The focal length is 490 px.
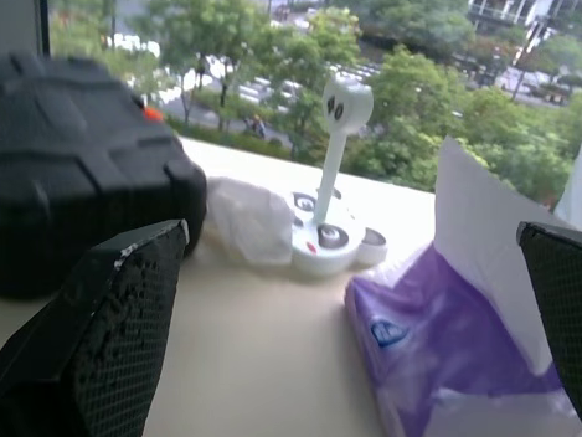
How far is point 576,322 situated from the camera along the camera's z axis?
7.9 cm

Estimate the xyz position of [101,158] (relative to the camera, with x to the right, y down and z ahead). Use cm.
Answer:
(-13.6, -4.3, 35.5)

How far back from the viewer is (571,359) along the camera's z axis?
0.267 ft

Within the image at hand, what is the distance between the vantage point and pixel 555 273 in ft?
0.288

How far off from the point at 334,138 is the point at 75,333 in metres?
0.359

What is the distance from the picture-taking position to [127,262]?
0.074m

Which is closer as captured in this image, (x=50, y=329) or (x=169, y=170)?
(x=50, y=329)

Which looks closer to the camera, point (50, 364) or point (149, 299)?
point (50, 364)

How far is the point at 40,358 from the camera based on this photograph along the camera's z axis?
0.194ft

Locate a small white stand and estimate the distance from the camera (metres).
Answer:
(329,186), 0.429 metres

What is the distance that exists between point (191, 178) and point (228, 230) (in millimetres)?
48

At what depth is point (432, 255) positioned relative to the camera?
0.342m

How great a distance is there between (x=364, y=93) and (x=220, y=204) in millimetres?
148

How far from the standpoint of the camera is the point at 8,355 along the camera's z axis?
6.1 centimetres

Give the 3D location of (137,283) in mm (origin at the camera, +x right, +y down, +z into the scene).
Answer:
(-24, 10, 77)

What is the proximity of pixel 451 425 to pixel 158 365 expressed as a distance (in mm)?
190

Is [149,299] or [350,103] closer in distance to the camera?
[149,299]

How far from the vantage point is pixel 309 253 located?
1.265 ft
